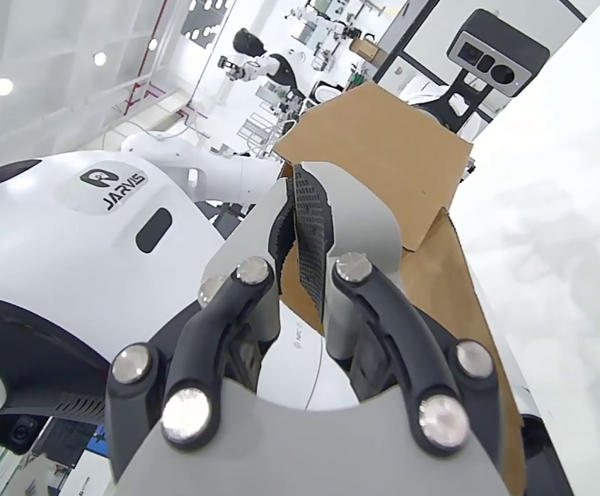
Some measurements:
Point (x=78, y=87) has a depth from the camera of 497 centimeters.
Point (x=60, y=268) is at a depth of 30 centimeters.
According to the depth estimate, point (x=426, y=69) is 95 centimeters from the camera.
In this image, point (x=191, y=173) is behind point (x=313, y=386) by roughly 15 centimeters.
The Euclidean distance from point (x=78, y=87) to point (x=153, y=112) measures 122 centimeters.
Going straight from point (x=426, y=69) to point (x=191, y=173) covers 79 centimeters.
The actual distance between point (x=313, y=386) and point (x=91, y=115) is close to 652 centimeters.
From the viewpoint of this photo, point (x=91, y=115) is 546 centimeters away.
